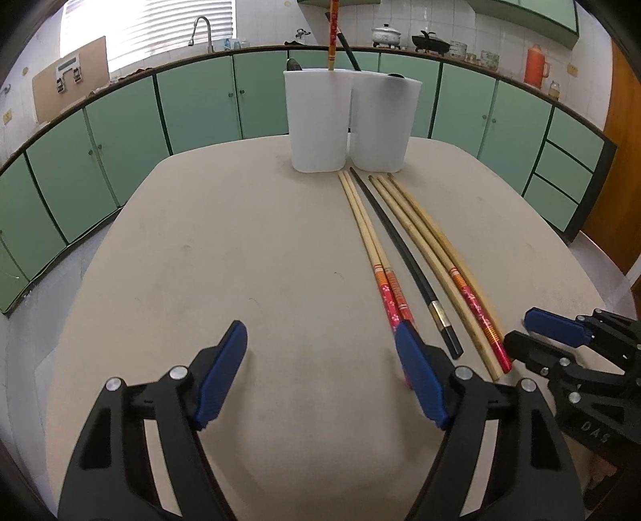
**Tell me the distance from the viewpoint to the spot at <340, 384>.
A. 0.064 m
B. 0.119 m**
B. 0.119 m

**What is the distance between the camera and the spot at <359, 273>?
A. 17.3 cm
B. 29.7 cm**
A. 17.3 cm

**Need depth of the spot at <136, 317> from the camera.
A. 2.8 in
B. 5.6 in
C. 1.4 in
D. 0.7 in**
B. 5.6 in

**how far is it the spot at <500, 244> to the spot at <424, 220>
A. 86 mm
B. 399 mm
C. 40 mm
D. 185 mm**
A. 86 mm

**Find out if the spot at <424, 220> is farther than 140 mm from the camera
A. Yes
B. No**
A. Yes

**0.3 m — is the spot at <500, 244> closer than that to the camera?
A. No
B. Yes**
B. Yes

